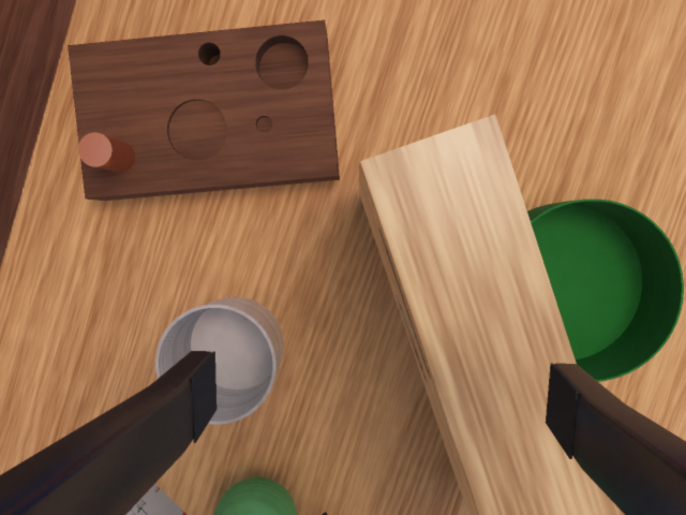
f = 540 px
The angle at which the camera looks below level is 86 deg.
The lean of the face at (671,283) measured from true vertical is 0 deg.
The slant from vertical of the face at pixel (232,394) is 4 deg.
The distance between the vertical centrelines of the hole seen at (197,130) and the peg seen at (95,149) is 5.3 centimetres.
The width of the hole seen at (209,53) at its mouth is 1.4 centimetres.
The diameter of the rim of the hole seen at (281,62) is 3.4 centimetres.
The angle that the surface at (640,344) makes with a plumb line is 1 deg.
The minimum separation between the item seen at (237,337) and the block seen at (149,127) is 7.3 centimetres.
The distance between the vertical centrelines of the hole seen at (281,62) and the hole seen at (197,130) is 6.9 centimetres.
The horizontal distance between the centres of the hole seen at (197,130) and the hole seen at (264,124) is 4.3 centimetres.
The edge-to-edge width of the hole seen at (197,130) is 3.9 centimetres.
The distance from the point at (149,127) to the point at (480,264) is 24.7 centimetres.
